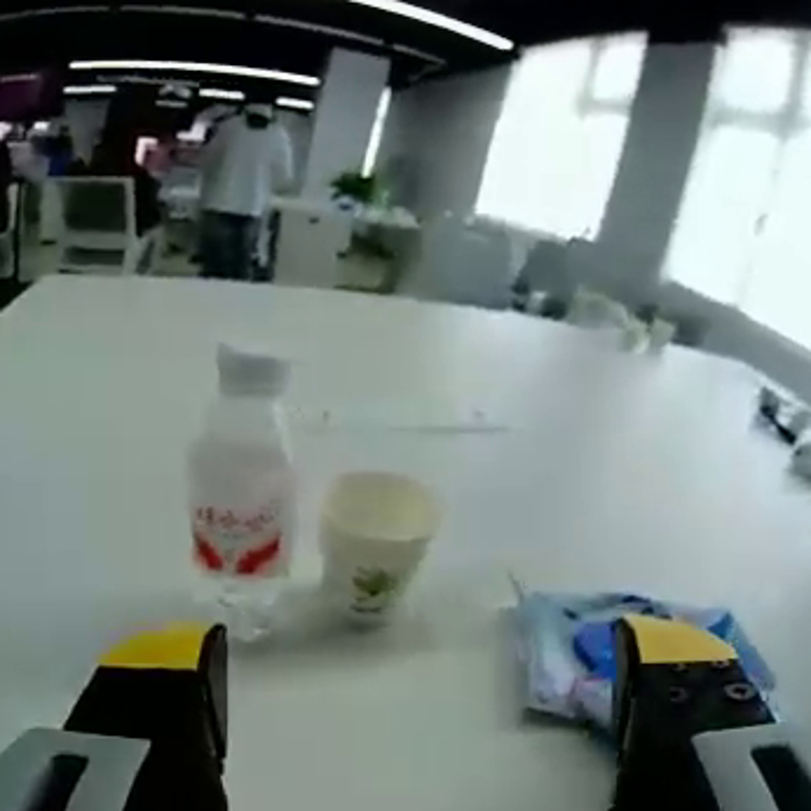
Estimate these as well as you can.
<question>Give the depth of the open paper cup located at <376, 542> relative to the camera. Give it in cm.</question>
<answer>Roughly 25.9 cm.</answer>
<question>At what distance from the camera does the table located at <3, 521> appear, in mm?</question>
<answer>It's about 280 mm away.</answer>
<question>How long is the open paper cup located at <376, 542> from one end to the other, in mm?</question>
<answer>I make the open paper cup located at <376, 542> about 91 mm.</answer>
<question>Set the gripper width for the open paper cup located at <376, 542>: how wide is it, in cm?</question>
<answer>About 6.1 cm, judging by the image.</answer>
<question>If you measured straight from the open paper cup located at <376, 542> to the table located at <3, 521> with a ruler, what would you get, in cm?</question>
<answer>About 28.8 cm, straight-line.</answer>
